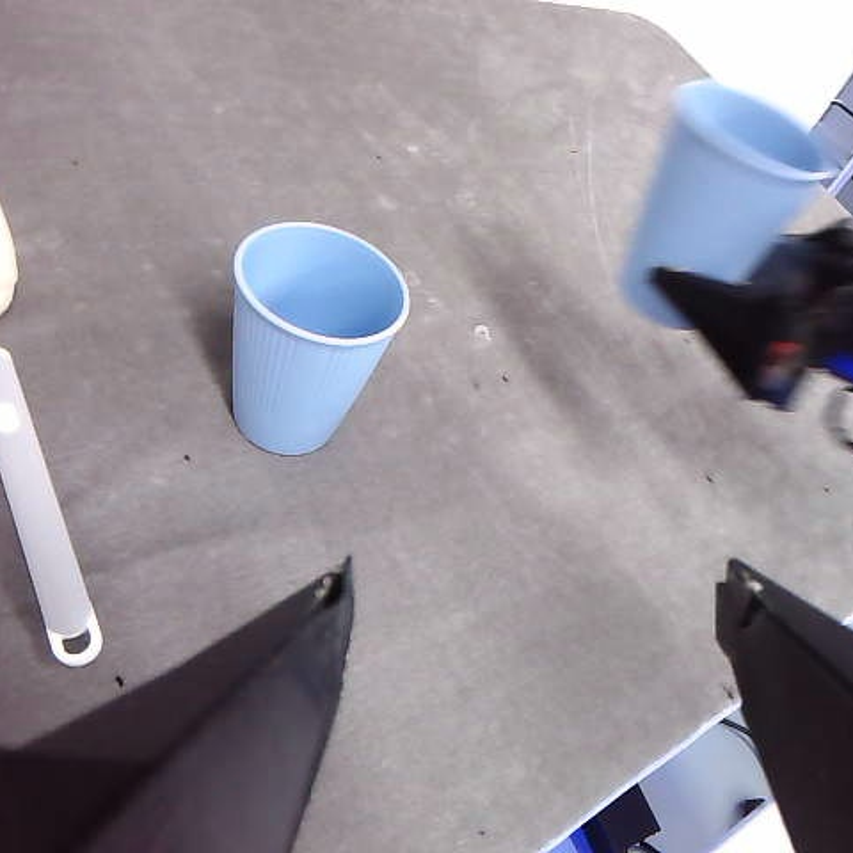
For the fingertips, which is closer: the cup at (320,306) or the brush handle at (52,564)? the brush handle
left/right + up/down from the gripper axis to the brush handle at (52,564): left 8.2 inches and down 4.1 inches
